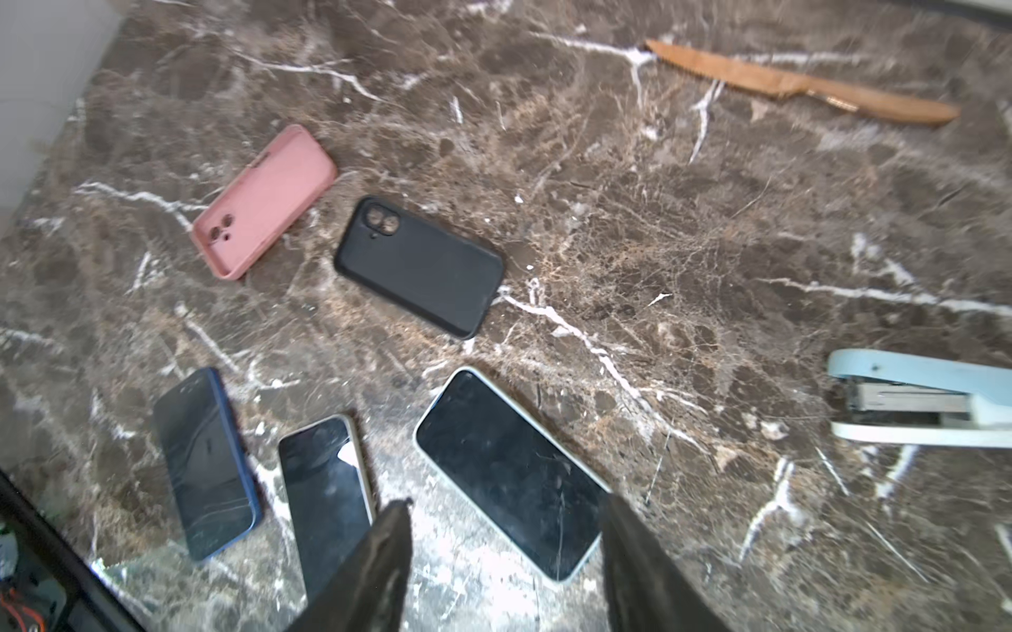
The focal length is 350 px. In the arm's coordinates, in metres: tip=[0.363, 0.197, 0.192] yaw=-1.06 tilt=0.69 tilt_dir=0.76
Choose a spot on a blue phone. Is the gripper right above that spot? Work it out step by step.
Blue phone: at (195, 424)
Where the gripper would land: (549, 433)
Gap right in the picture ≈ -0.320 m
Gap up in the picture ≈ 0.003 m
Picture right, in the arm's axes = (cos(yaw), sin(yaw)) = (cos(-1.06), sin(-1.06)) = (0.489, -0.872)
Picture up, in the arm's axes = (-sin(yaw), cos(yaw)) = (0.872, 0.489)
Move = gap right × picture right + gap up × picture up = -0.320 × (0.489, -0.872) + 0.003 × (0.872, 0.489) = (-0.154, 0.281) m
Goal = tip + move = (0.363, 0.197) + (-0.154, 0.281) = (0.209, 0.478) m
Length of the move = √((-0.154)² + 0.281²) = 0.320 m
Lined up (within 0.02 m)? 0.320 ≥ 0.02, so no
